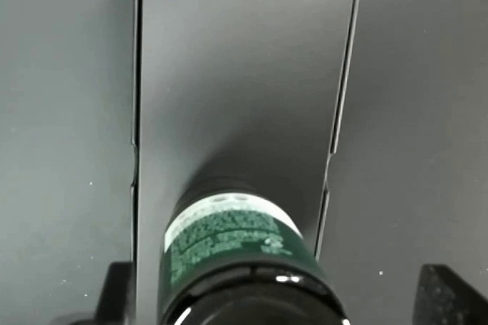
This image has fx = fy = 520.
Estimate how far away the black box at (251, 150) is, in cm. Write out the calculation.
Real size ≈ 9.7 cm
Endpoints: (135, 149), (331, 152)
Apparent size = √((331 − 135)² + (152 − 149)²) = 196 px
Distance = focal length × real size ÷ apparent size = 520 × 9.7 ÷ 196 = 25.7 cm
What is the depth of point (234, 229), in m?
0.184
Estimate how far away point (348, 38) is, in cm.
24.5
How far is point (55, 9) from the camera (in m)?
0.308
